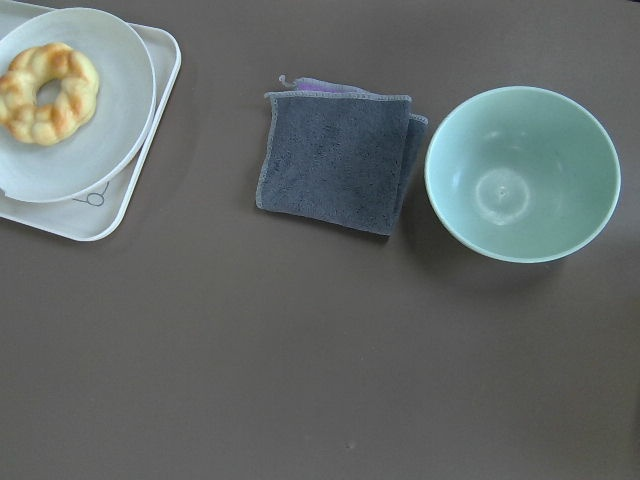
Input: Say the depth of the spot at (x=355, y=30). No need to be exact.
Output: About 44 cm from the camera.
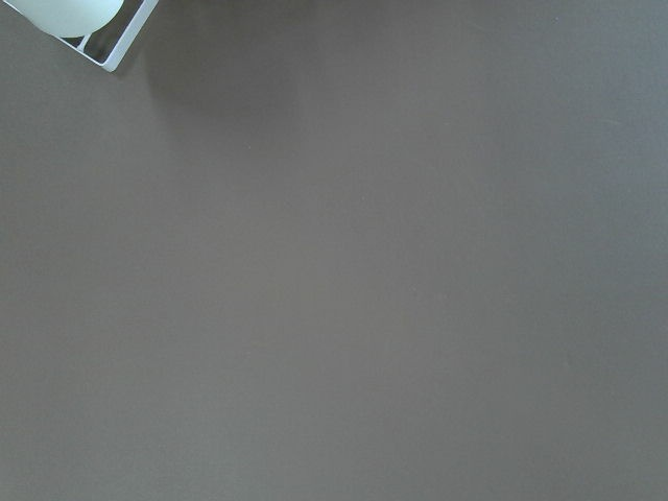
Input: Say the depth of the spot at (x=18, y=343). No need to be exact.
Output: About 39 cm from the camera.
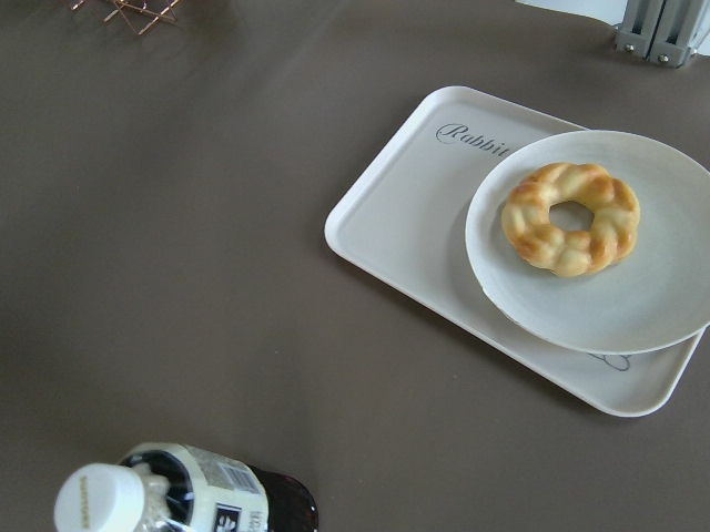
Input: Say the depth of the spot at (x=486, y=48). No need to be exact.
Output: About 56 cm from the camera.
